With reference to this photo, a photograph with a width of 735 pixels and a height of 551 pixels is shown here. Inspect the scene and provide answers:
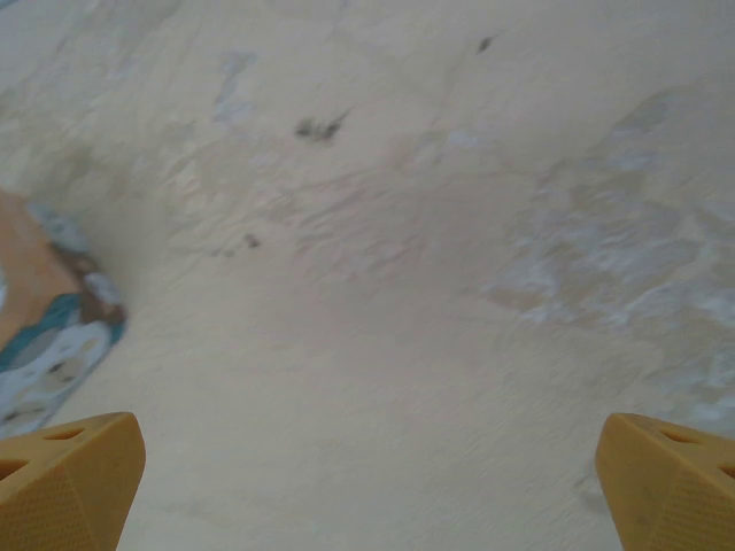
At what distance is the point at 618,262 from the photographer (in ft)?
0.601

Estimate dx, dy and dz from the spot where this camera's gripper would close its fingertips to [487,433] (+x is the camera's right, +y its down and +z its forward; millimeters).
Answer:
(49, 31, 89)

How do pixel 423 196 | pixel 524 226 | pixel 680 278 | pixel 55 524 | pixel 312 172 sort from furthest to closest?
pixel 312 172
pixel 423 196
pixel 524 226
pixel 680 278
pixel 55 524

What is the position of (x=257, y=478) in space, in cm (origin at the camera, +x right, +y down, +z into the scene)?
(-5.1, 9.7, 21.3)

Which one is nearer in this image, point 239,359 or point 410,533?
point 410,533

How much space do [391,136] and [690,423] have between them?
0.595 ft

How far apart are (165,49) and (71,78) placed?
102 millimetres

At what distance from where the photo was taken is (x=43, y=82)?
0.386 metres

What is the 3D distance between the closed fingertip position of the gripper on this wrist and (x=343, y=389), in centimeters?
11.9

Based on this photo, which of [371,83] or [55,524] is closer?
[55,524]

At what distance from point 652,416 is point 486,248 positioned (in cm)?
9.1

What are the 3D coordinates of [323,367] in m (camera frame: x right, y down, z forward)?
(-0.020, 0.046, 0.217)

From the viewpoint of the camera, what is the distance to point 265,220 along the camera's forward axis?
25.5cm

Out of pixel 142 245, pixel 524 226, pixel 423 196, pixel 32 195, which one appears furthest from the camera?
pixel 32 195

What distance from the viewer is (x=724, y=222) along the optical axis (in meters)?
0.173

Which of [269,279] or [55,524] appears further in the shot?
[269,279]

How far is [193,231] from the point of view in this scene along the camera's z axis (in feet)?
0.895

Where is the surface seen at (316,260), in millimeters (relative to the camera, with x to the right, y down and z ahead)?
(-25, -7, 236)

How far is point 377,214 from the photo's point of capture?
0.230 m

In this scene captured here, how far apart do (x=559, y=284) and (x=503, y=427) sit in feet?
0.209

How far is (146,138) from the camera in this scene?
1.031 feet

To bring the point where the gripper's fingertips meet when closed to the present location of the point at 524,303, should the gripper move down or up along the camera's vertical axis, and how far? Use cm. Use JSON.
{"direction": "up", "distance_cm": 2.1}

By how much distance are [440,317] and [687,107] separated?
13.8 cm

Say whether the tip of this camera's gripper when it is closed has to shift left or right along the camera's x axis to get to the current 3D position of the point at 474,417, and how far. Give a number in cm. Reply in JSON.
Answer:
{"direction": "right", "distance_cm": 4.5}

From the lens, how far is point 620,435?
86mm

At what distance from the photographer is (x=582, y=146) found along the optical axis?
202 mm

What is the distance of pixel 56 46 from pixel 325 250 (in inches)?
13.84
